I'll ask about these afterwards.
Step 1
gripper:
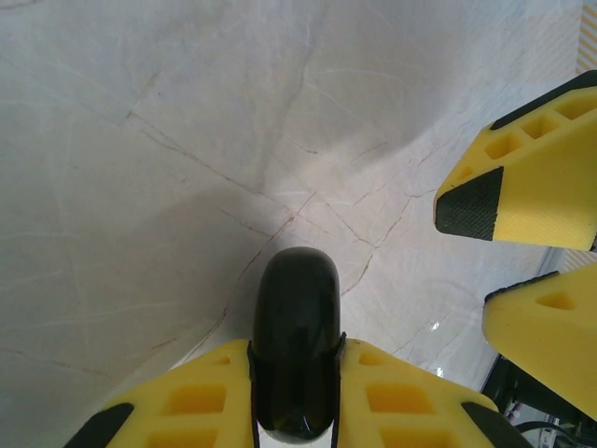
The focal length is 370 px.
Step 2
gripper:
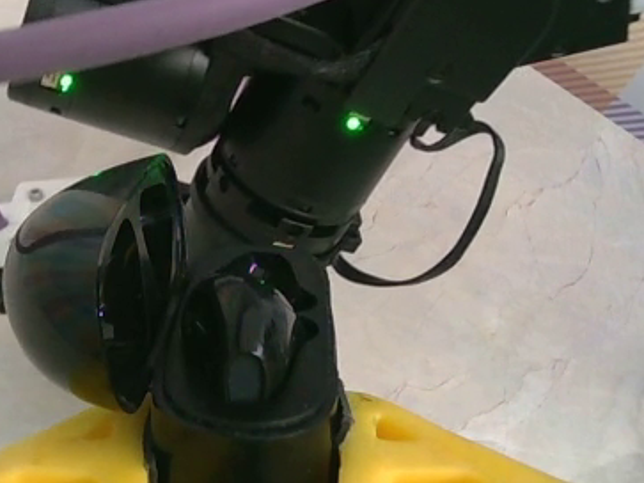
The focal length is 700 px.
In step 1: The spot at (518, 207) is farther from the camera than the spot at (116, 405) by 6cm.
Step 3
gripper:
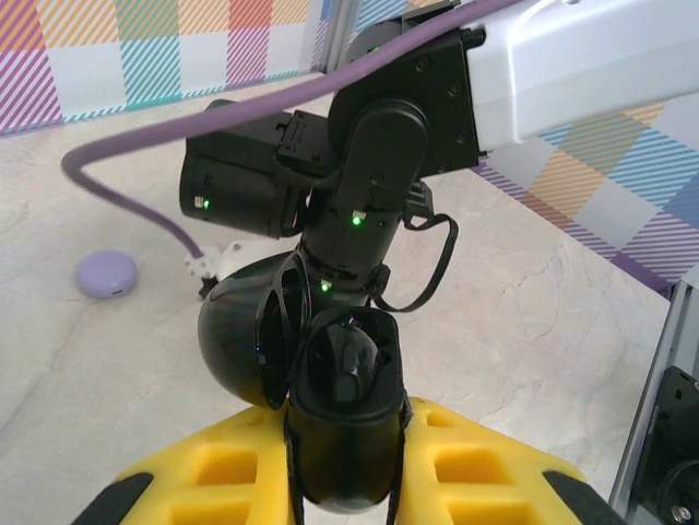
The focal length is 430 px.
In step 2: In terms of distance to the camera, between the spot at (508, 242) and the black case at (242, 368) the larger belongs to the spot at (508, 242).
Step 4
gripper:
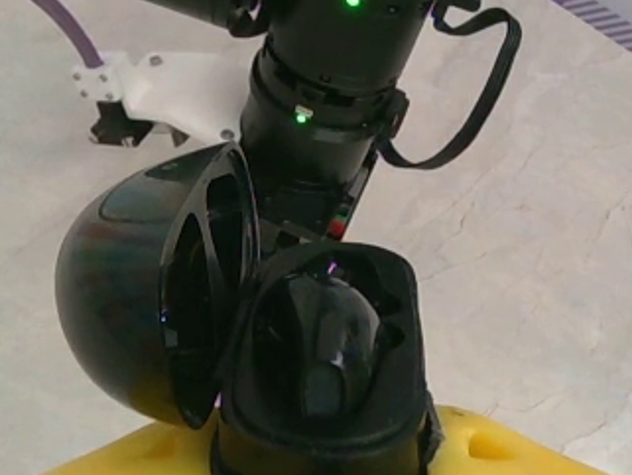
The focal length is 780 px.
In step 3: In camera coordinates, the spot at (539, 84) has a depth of 18cm.
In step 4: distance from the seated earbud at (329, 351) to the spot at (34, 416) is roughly 31cm
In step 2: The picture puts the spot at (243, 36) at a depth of 18cm.
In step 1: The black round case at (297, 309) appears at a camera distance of 8cm.
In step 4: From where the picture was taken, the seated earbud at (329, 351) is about 7cm away.
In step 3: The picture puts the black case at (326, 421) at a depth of 7cm.
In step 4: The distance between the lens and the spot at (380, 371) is 8cm.
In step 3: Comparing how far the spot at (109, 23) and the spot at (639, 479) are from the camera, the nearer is the spot at (639, 479).
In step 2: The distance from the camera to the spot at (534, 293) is 50cm.
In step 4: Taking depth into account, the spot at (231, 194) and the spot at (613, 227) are 48cm apart.
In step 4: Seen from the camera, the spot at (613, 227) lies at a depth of 52cm.
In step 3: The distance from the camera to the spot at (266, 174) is 23cm.
